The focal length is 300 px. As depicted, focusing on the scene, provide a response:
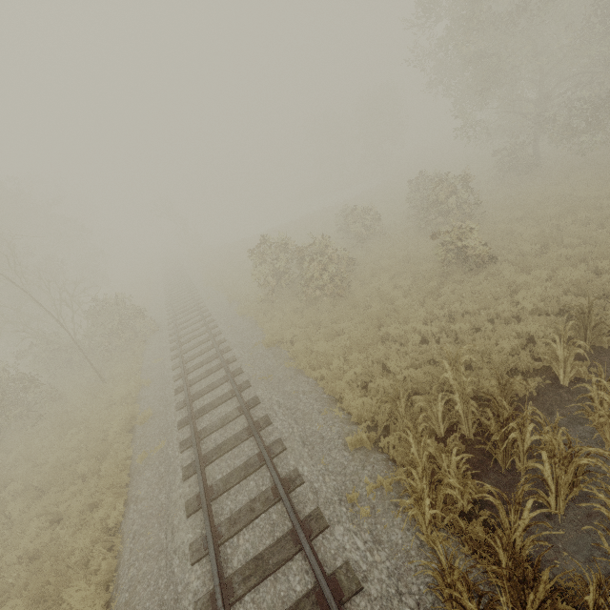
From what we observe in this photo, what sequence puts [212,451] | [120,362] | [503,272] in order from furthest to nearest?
[120,362]
[503,272]
[212,451]

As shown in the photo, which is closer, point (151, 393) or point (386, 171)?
point (151, 393)

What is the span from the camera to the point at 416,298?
464 inches

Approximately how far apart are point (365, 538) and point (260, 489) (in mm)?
2421

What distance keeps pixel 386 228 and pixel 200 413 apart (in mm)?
16755

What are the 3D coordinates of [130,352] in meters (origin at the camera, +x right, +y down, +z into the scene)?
(-10.23, 2.76, 17.84)

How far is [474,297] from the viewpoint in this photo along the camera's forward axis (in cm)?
1055

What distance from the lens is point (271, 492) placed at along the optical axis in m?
6.34

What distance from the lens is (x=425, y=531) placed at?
4.78 m

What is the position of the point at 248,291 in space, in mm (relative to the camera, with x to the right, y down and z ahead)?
(-3556, -867, 19125)

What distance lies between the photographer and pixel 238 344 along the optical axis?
1298 cm

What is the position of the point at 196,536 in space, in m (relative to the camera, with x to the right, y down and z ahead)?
(-2.18, 4.65, 6.14)

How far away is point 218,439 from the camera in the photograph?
327 inches

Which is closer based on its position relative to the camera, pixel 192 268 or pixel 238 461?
pixel 238 461

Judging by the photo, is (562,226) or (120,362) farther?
(120,362)

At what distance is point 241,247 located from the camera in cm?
3350

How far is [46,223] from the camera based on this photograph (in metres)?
30.2

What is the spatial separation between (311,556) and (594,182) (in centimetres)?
2149

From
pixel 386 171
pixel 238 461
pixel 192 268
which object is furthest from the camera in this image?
pixel 386 171

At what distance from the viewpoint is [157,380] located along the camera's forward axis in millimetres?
12906
